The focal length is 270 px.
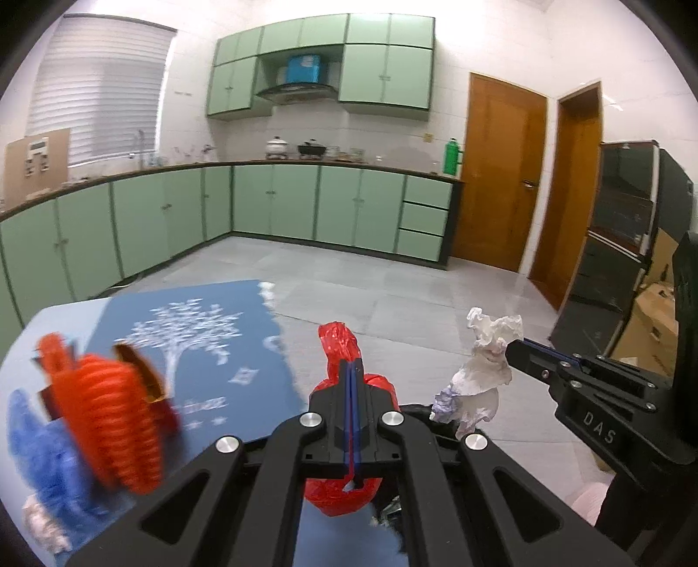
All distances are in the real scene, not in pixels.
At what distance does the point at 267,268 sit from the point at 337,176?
94.2cm

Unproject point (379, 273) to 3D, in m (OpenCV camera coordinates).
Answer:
(0.224, -0.177, 1.947)

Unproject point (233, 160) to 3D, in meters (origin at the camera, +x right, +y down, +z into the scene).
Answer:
(-1.376, -1.636, 2.676)

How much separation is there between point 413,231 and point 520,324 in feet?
6.70

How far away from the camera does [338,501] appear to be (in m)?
0.10

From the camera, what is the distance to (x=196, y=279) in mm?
1598

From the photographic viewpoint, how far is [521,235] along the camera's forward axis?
228.5 centimetres

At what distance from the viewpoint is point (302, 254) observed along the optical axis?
2158 mm

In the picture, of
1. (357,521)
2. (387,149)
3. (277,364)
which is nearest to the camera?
(357,521)

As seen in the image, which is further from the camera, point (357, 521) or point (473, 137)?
point (473, 137)

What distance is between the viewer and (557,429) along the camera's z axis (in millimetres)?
732

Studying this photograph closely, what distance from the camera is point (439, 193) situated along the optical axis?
6.202 ft

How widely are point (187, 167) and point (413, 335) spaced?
2.06 m

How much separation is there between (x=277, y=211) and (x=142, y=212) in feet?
4.02

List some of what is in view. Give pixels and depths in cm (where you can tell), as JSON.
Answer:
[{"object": "orange ribbed foam net", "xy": [109, 424]}, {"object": "white paper", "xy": [480, 379], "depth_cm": 16.8}, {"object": "crumpled red plastic bag", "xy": [344, 489], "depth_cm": 10.1}, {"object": "blue plastic bag", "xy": [39, 453]}]

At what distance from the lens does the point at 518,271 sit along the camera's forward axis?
8.008 ft

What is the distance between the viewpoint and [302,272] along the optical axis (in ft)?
5.96

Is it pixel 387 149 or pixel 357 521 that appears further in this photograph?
pixel 387 149
